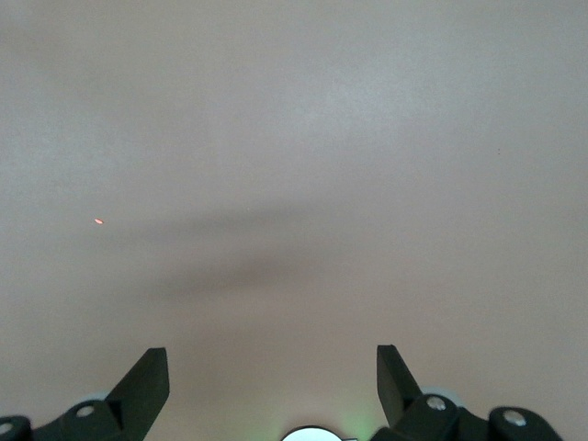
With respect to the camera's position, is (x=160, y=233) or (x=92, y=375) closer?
(x=160, y=233)

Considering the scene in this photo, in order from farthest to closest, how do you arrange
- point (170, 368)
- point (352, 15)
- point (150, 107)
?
point (170, 368) → point (150, 107) → point (352, 15)

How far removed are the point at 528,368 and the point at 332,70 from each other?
2.147 ft

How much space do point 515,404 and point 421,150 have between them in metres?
0.528

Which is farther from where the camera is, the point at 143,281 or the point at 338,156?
the point at 143,281

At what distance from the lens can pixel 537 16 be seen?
54.8 cm

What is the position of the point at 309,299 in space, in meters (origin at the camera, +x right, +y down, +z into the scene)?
(0.024, 0.143, 0.654)

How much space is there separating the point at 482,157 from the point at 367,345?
1.287 feet

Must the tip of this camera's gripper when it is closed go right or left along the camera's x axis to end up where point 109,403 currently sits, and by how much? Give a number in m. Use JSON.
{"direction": "left", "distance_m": 0.048}

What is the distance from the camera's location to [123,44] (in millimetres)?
577

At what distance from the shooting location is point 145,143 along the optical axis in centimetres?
60.7

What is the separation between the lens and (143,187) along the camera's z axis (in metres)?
0.622

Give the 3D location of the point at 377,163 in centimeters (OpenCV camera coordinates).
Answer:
(13.6, -9.9, 60.1)

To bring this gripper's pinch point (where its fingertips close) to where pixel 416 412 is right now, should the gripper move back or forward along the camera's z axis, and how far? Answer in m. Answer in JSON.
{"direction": "back", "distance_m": 0.061}

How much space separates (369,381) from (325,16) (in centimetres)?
65.3

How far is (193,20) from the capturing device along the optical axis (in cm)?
56.6

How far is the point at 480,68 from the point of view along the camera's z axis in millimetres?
565

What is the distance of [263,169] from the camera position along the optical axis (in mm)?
609

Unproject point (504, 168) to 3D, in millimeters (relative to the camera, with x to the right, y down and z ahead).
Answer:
(352, -90, 595)

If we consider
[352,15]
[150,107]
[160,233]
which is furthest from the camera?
[160,233]

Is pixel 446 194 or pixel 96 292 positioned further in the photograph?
pixel 96 292

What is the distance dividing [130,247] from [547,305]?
0.766 metres

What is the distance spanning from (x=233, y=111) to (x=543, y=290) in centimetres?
63.2

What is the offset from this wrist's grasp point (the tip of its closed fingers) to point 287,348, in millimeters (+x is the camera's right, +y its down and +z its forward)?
(-7, 181, 510)

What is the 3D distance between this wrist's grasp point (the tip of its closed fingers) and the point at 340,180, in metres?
0.472

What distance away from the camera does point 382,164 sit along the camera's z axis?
0.601 meters

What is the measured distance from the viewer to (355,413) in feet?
2.288
